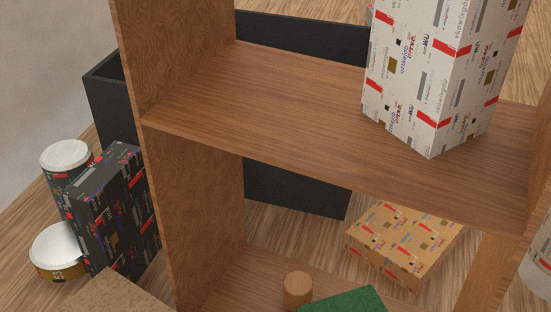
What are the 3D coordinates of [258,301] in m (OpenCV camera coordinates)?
(-0.021, 0.180, 0.599)

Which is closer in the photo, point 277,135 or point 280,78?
point 277,135

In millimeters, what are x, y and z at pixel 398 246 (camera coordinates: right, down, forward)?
(161, 117, 631)

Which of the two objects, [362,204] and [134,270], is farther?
[362,204]

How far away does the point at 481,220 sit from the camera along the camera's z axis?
0.293 meters

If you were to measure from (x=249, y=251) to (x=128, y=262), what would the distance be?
160 mm

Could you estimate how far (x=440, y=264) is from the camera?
0.648 m

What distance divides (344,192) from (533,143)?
13.55 inches

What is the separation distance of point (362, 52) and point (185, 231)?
507 mm

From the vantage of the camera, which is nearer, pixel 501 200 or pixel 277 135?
pixel 501 200

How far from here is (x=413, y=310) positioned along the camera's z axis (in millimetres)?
590

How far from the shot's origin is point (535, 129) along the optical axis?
362mm

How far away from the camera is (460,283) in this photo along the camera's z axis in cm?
62.7

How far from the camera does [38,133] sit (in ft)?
2.793

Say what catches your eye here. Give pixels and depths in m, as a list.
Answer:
- can (58,254): 0.618 m
- cylinder (297,289): 0.572 m
- box (114,213): 0.540 m

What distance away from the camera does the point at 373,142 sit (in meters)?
0.352

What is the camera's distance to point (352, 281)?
2.065 feet

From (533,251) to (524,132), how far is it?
1.011 ft
